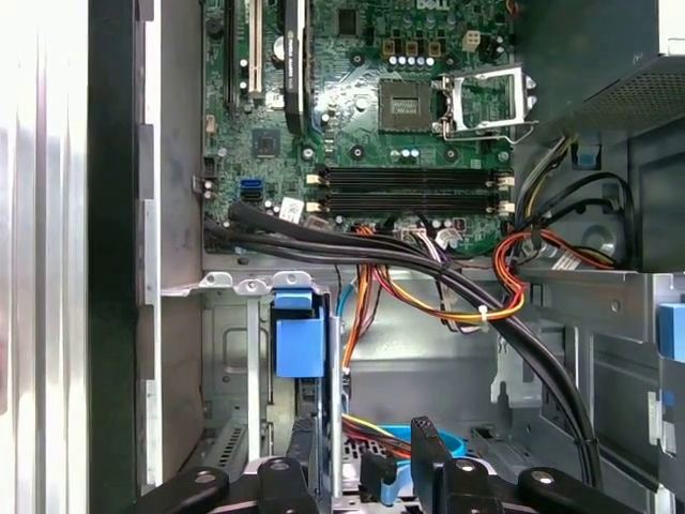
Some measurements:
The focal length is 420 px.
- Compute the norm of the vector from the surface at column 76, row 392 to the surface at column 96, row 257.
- 23.1 cm
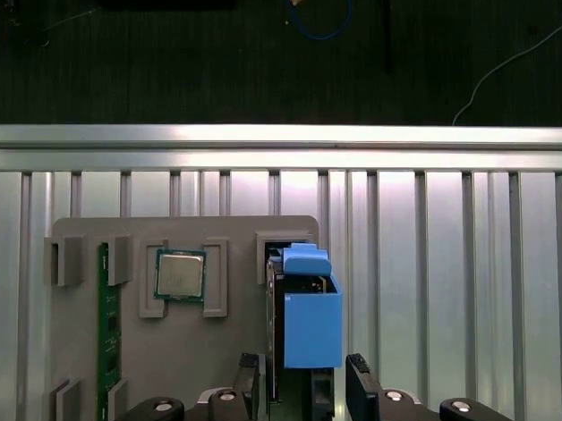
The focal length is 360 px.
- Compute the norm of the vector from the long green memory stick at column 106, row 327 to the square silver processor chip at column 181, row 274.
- 6.3 cm
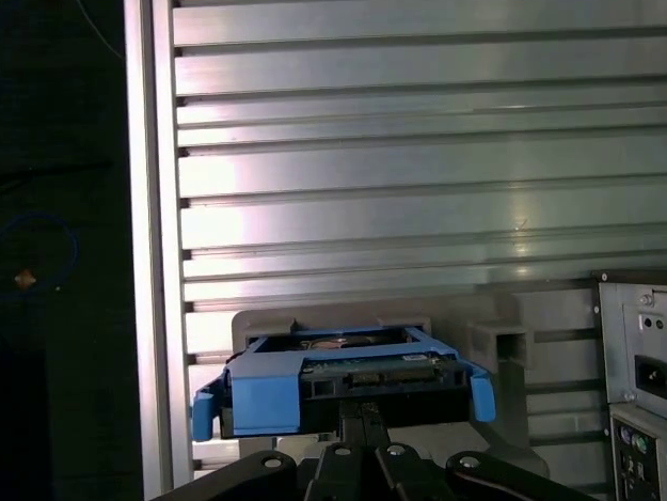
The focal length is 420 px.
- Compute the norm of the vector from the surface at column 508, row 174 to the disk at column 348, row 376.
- 23.2 cm
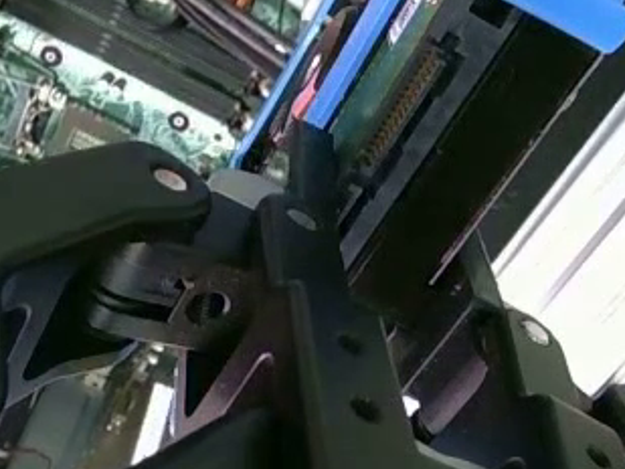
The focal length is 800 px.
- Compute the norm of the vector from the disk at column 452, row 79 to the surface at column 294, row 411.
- 6.6 cm
